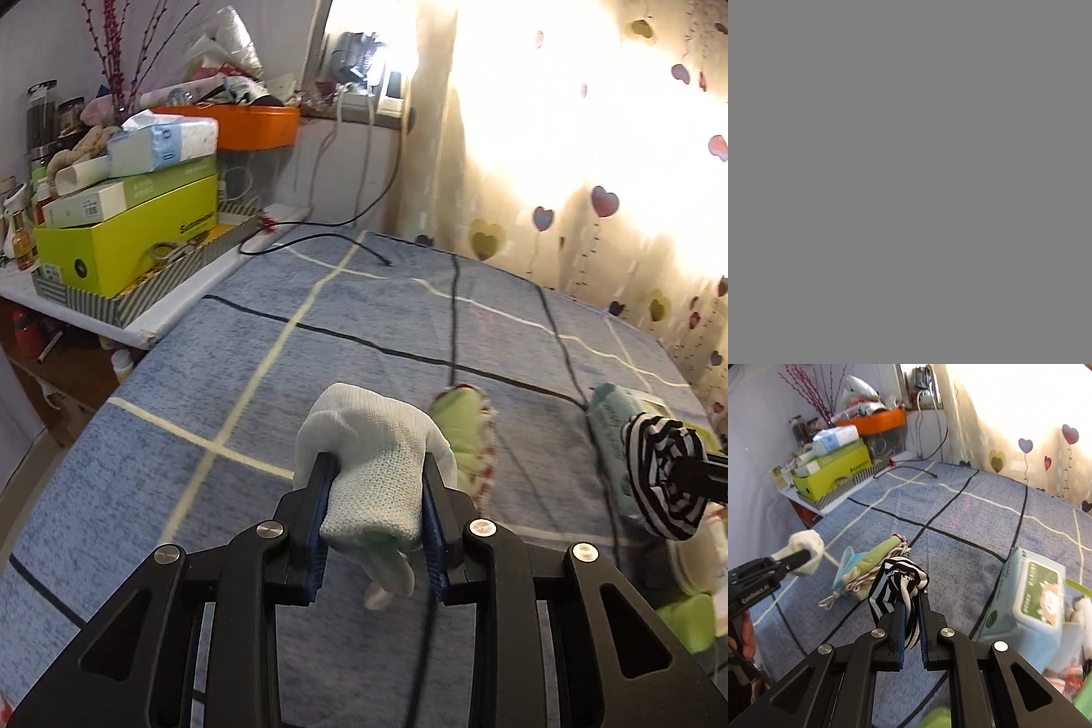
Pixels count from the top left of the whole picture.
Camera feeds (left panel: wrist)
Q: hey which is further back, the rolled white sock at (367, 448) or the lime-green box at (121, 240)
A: lime-green box
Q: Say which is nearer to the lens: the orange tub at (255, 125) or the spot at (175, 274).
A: spot at (175, 274)
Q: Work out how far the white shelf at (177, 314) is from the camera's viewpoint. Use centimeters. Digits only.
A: 32.9
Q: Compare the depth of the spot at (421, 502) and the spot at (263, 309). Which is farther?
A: spot at (263, 309)
